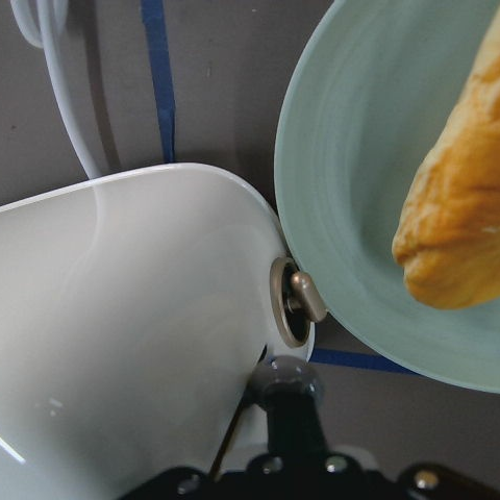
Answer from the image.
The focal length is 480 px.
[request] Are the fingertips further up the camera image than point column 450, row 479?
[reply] yes
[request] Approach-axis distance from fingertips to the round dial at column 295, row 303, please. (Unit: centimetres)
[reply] 4.7
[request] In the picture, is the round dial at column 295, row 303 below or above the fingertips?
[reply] above
